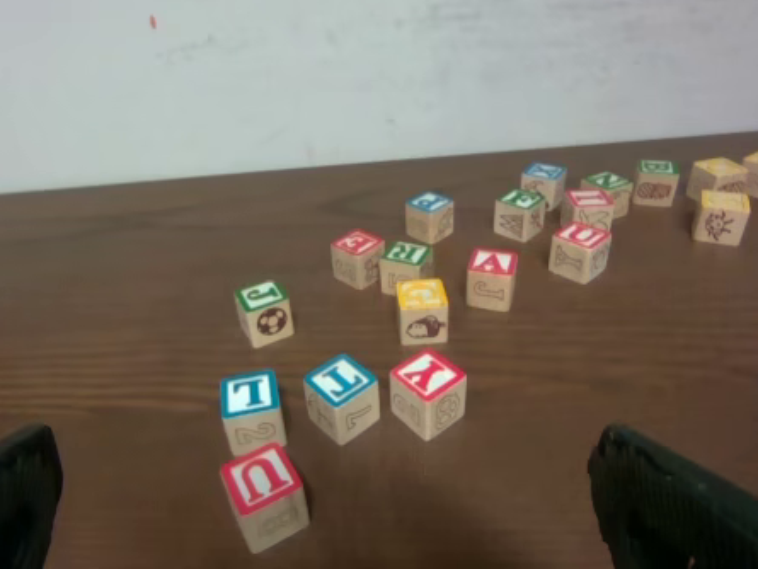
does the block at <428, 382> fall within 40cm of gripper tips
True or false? True
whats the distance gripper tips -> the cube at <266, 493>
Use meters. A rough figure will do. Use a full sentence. Distance from the claw tips to the cube at <266, 493> is estimated at 0.16m.
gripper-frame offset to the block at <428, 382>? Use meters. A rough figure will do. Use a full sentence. The TCP reaches the block at <428, 382> after a tool-frame translation of 0.06m right, 0.11m down and 0.16m forward.
